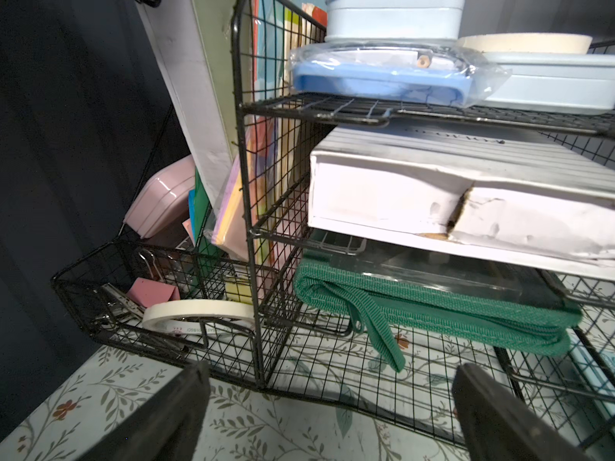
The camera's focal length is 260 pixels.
1. depth check: pixel (105,296) vs pixel (469,426), which is farther
pixel (105,296)
2. Tell me the distance from the viewpoint to pixel (520,289). I need it in cm. Leave out the unit.
15.5
3. distance camera pixel (142,302)
I need it in cm. Leave out the unit.
27.6
4. Pick the farther one: pixel (36,323) or pixel (582,207).
pixel (36,323)
5. the camera and pixel (279,187) less than 30 centimetres apart? Answer yes or no.
yes
6. How much is the distance from pixel (105,296) to pixel (36,323) (cm)? Leave out the unit.
7.0
